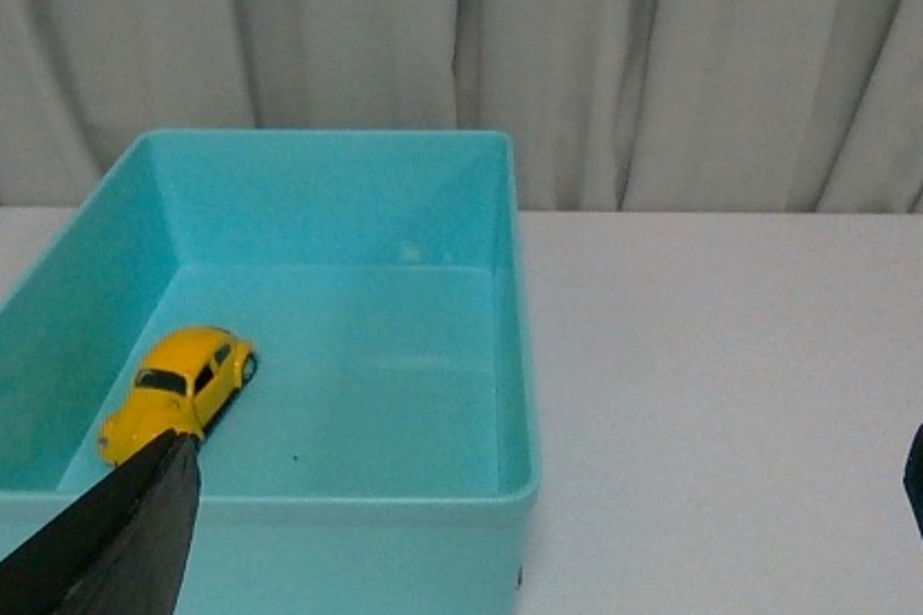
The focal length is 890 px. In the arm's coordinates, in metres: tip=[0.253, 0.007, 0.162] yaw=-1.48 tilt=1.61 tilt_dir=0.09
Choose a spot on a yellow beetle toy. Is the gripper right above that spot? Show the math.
Yellow beetle toy: at (180, 390)
Going straight down, the gripper lands: below the image
Gap right in the image ≈ -0.140 m
Gap up in the image ≈ 0.274 m
Image right, in the arm's axes = (cos(yaw), sin(yaw)) = (cos(-1.48), sin(-1.48)) = (0.091, -0.996)
Image up, in the arm's axes = (-sin(yaw), cos(yaw)) = (0.996, 0.091)
Move = gap right · image right + gap up · image up = -0.140 · (0.091, -0.996) + 0.274 · (0.996, 0.091) = (0.260, 0.164) m
Goal = tip + move = (0.253, 0.007) + (0.260, 0.164) = (0.513, 0.171) m
Length of the move = √(0.260² + 0.164²) = 0.307 m
Lined up (within 0.02 m)? 0.307 ≥ 0.02, so no
